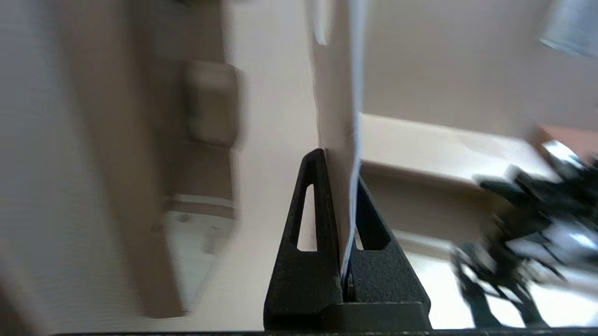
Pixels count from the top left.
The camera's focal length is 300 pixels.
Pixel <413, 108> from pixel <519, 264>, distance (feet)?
3.5 ft

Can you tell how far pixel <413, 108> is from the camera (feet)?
5.0 ft

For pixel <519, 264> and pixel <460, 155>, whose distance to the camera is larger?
pixel <460, 155>

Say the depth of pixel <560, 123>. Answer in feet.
4.5 ft

